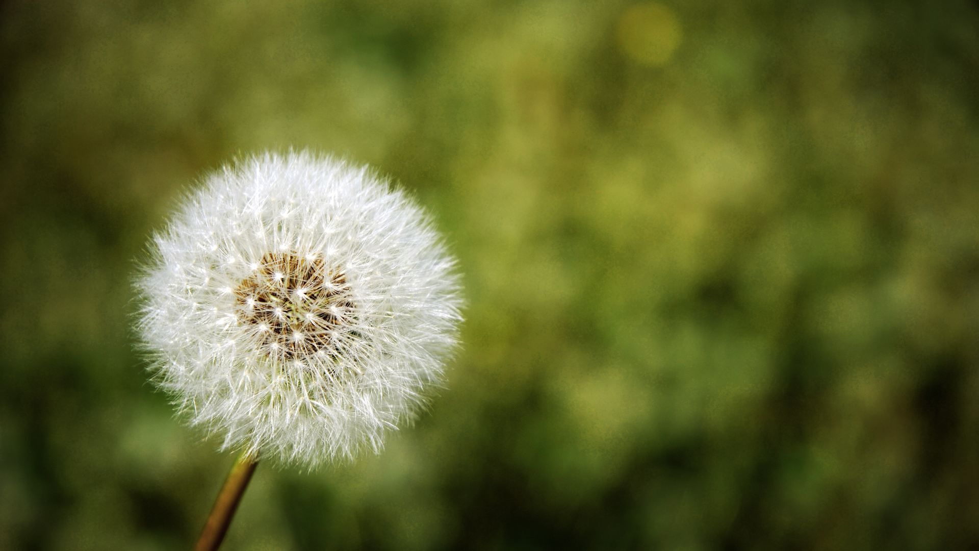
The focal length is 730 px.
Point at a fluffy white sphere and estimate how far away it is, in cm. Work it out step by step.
Location: (300, 306)
Endpoints: (141, 279), (455, 335)
Span in the image = sqrt((455 - 141)^2 + (335 - 279)^2) = 319 px
Real span: about 4.4 cm
Depth = focal length * real span / span in the image = 730 * 4.4 / 319 = 10.1 cm
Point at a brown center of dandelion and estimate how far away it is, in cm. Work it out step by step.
Location: (294, 305)
Endpoints: (242, 280), (342, 326)
Span in the image = sqrt((342 - 242)^2 + (326 - 280)^2) = 110 px
Real span: about 1.5 cm
Depth = focal length * real span / span in the image = 730 * 1.5 / 110 = 10.0 cm
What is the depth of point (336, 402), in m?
0.097
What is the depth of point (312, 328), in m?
0.100
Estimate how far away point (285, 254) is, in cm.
10.2
